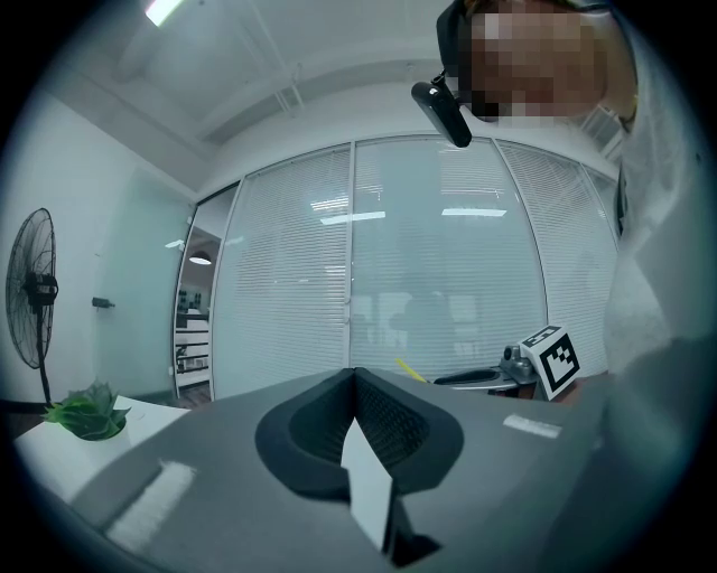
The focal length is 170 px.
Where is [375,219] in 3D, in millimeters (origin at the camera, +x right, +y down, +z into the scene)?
(92, -377, 928)

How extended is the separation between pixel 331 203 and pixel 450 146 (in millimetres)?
988

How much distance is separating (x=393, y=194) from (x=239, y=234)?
1214 millimetres

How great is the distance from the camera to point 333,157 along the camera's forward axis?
1.124 metres

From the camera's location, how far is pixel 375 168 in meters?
1.010

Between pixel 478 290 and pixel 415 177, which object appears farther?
pixel 415 177

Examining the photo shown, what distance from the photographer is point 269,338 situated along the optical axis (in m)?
0.929

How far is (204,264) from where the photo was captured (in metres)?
2.315

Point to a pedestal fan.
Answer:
(33, 297)

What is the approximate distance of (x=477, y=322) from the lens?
0.716 metres

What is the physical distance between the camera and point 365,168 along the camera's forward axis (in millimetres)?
1026

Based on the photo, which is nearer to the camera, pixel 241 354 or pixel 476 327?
pixel 476 327

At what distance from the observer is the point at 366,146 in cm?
107.8

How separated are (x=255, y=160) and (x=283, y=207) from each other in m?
0.885

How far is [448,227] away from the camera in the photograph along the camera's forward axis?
2.731ft

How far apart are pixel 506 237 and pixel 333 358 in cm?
116.0

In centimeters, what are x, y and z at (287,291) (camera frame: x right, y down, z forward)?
(-43.2, 3.7, 96.1)

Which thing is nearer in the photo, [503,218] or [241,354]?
[503,218]
